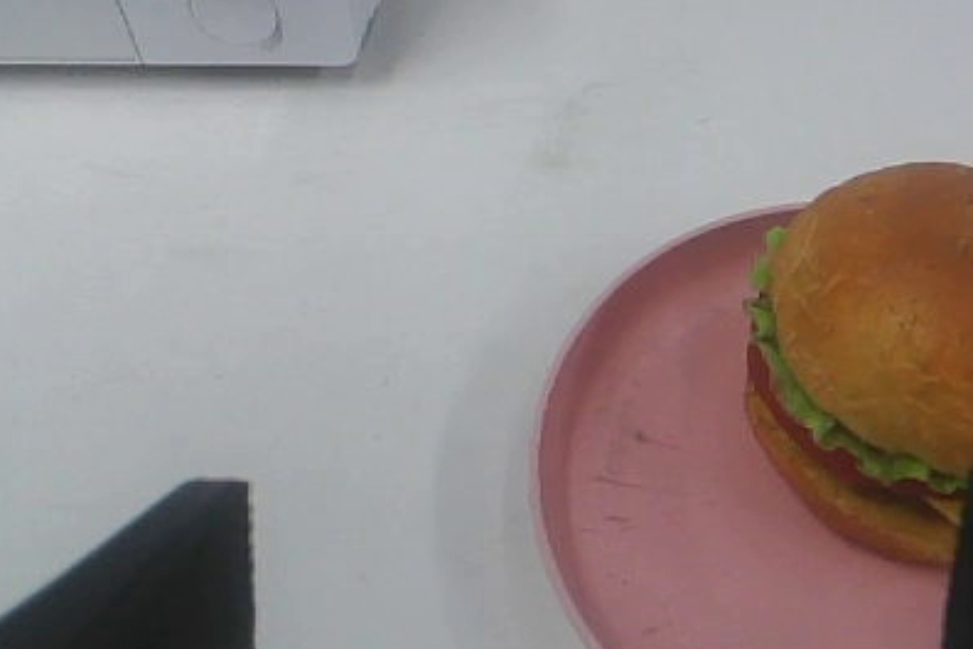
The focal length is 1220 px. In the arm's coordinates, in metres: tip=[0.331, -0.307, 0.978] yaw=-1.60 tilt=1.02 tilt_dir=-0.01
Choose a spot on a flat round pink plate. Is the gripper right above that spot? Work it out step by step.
Flat round pink plate: at (676, 542)
Going straight down, the gripper lands: below the picture
Gap right in the picture ≈ 0.023 m
Gap up in the picture ≈ 0.115 m
Picture right, in the arm's axes = (cos(yaw), sin(yaw)) = (cos(-1.60), sin(-1.60)) = (-0.029, -1.000)
Picture up, in the arm's axes = (-sin(yaw), cos(yaw)) = (1.000, -0.029)
Move = gap right * picture right + gap up * picture up = 0.023 * (-0.029, -1.000) + 0.115 * (1.000, -0.029) = (0.114, -0.026) m
Target = tip + move = (0.331, -0.307) + (0.114, -0.026) = (0.445, -0.333) m
Length of the move = sqrt(0.114^2 + (-0.026)^2) = 0.117 m
Lined up (within 0.02 m)? 0.117 >= 0.02, so no
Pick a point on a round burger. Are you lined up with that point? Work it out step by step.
Round burger: at (947, 352)
Going straight down, the gripper lands: below the picture
Gap right in the picture ≈ 0.091 m
Gap up in the picture ≈ 0.127 m
Picture right, in the arm's axes = (cos(yaw), sin(yaw)) = (cos(-1.60), sin(-1.60)) = (-0.029, -1.000)
Picture up, in the arm's axes = (-sin(yaw), cos(yaw)) = (1.000, -0.029)
Move = gap right * picture right + gap up * picture up = 0.091 * (-0.029, -1.000) + 0.127 * (1.000, -0.029) = (0.124, -0.095) m
Target = tip + move = (0.331, -0.307) + (0.124, -0.095) = (0.455, -0.402) m
Length of the move = sqrt(0.124^2 + (-0.095)^2) = 0.156 m
Lined up (within 0.02 m)? 0.156 >= 0.02, so no
